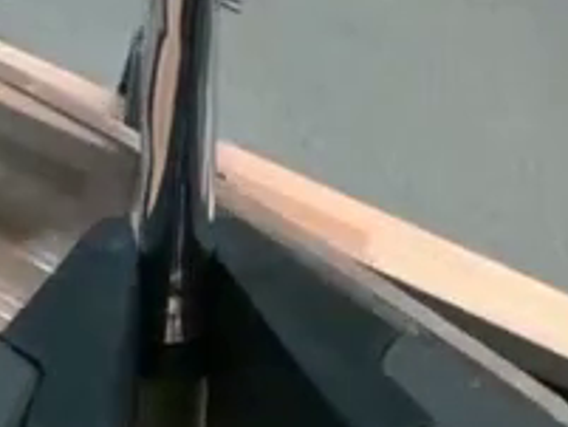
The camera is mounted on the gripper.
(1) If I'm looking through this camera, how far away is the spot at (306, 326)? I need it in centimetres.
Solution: 8.0 cm
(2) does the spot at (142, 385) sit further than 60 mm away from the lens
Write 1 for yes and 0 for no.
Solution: 1
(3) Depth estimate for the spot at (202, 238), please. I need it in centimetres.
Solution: 9.4 cm
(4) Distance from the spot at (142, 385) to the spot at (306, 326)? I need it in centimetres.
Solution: 2.1 cm
